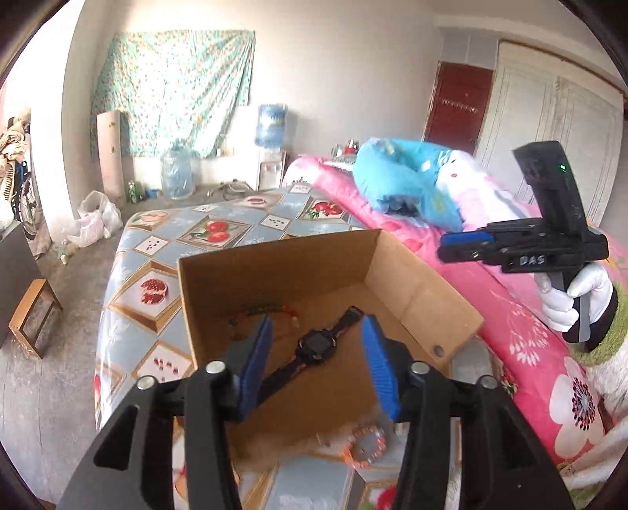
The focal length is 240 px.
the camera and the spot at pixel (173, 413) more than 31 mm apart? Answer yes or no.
yes

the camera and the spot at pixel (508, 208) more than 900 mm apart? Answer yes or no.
no

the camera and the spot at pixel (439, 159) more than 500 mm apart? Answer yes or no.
yes

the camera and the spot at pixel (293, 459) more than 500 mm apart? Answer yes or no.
no

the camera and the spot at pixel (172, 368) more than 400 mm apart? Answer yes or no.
no

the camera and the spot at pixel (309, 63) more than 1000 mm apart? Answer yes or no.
yes

